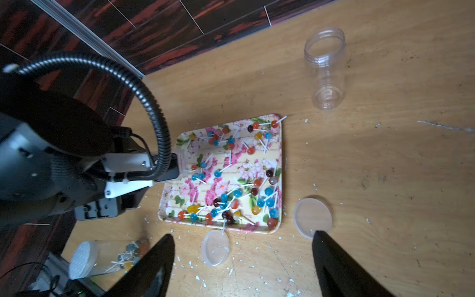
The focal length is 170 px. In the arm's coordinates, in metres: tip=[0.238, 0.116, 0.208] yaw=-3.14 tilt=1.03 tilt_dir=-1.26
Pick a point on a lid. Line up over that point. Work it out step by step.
Lid: pixel (312, 217)
Going straight down, the gripper lands at: (301, 243)
Error right in the picture ≈ 0.023 m
Error up in the picture ≈ 0.032 m
Picture right, in the arm's axes = (cos(yaw), sin(yaw)) = (cos(-3.14), sin(-3.14)) = (-1.000, -0.002)
Picture up, in the arm's axes = (-sin(yaw), cos(yaw)) = (0.002, -1.000)
Move = error right × picture right + error up × picture up = 0.023 × (-1.000, -0.002) + 0.032 × (0.002, -1.000) = (-0.023, -0.032) m
New position = tip + move = (0.238, 0.116) + (-0.023, -0.032) = (0.215, 0.084) m
Length of the move = √((-0.023)² + (-0.032)²) = 0.039 m
Lined up to begin with (within 0.02 m)? 0.039 ≥ 0.02, so no
